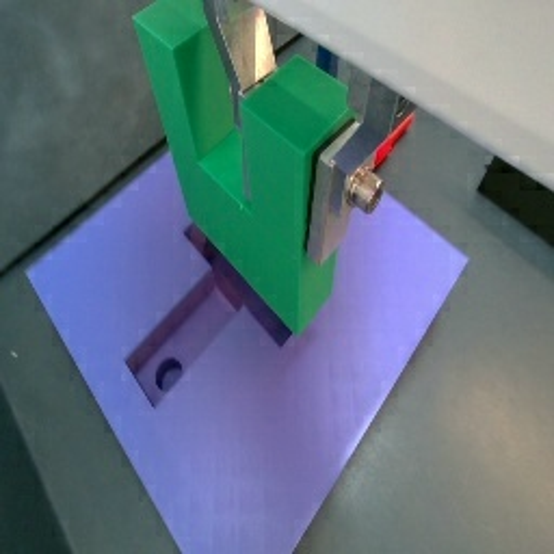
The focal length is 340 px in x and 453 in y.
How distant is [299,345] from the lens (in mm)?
220

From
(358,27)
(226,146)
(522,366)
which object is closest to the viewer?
(358,27)

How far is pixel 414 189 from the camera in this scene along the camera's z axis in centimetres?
34.4

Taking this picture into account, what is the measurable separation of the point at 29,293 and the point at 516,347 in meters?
0.420

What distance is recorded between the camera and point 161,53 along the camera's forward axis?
14.6 centimetres

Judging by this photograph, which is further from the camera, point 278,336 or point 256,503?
point 278,336

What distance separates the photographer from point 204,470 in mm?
190

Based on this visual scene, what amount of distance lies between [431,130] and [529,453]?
0.852ft

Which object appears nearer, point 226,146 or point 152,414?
point 226,146

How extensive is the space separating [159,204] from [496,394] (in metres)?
0.285

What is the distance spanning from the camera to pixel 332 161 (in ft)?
0.357

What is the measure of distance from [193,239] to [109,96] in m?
0.171

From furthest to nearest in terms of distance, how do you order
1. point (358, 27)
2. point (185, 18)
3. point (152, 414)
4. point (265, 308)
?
point (265, 308)
point (152, 414)
point (185, 18)
point (358, 27)

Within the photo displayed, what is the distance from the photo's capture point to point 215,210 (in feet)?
0.617

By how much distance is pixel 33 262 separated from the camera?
1.043 feet

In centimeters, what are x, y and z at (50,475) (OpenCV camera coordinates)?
(-15.8, 10.6, 24.1)

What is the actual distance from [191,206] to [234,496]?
0.428ft

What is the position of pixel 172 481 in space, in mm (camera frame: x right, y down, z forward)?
(-55, 85, 188)

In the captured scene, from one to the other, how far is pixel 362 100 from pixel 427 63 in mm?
38

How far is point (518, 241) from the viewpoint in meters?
0.315

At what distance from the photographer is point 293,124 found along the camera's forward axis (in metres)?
0.115

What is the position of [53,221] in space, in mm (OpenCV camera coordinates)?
(-211, -42, 327)

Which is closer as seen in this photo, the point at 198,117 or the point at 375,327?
the point at 198,117
